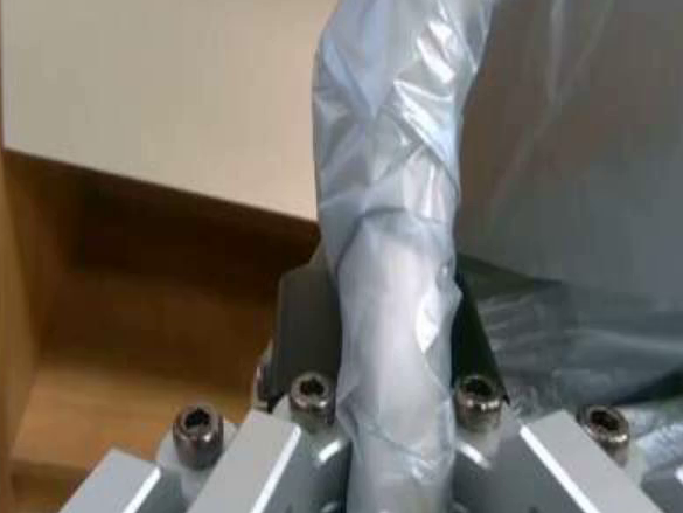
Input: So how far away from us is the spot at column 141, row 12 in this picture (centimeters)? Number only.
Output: 28.7
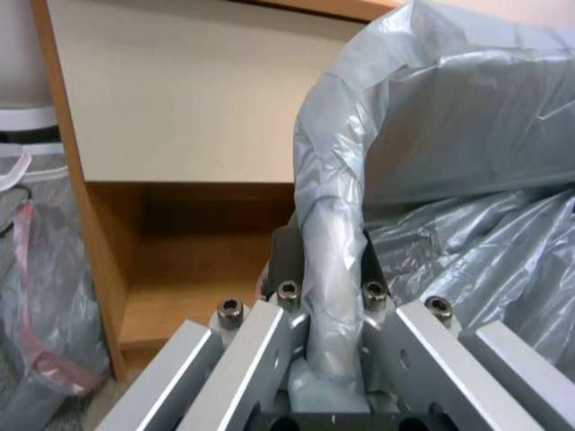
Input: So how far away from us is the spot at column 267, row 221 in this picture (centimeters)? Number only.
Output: 67.2
